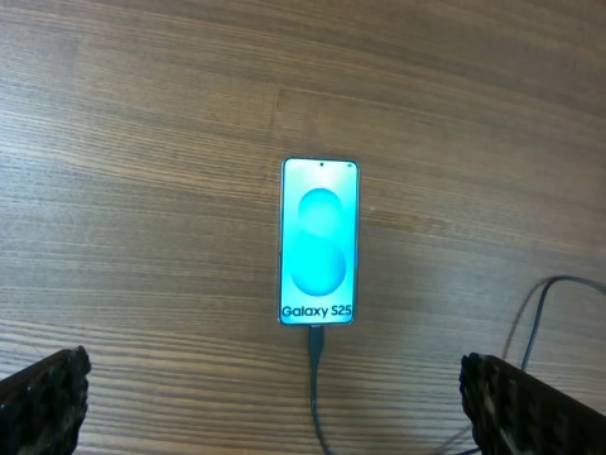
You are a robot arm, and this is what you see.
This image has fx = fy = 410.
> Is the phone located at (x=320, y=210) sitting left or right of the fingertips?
right
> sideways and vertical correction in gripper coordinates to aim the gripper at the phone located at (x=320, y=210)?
right: 3.3 cm, then down: 7.1 cm
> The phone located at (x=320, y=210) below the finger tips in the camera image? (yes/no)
no
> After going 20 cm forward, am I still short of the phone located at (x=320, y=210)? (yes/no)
yes
